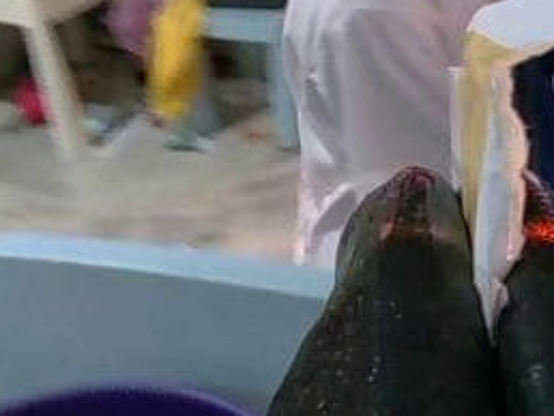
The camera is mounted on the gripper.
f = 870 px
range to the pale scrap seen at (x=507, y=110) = 81 mm
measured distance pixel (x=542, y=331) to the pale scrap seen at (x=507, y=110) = 25 mm
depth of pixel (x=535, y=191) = 78 mm
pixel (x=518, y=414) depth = 61 mm
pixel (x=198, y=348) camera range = 507 mm
